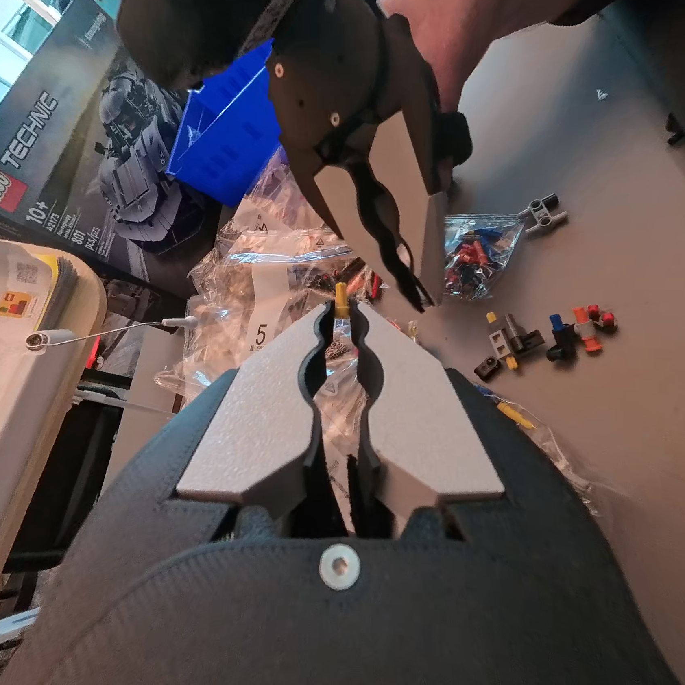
Say whether pixel (405, 417) is located less than 0.04 metres from the camera that shot this.
Answer:
no
Calculate the distance from pixel (405, 417) to pixel (371, 408). Measure in m.
Answer:
0.009
Determine whether pixel (15, 287) is positioned at a distance of less than 0.41 metres from the camera.
Answer:
yes
Which sits closer to the camera, pixel (145, 576) or pixel (371, 408), in this frame?
Answer:
pixel (145, 576)
Of pixel (403, 407) and pixel (655, 458), which sits deeper in the scene?
Answer:
pixel (655, 458)
What's the range from the camera to pixel (614, 343)? Measure in m.
Answer:
0.173
How far does pixel (145, 576) sit from pixel (403, 407)? Measure in m.
Answer:
0.058
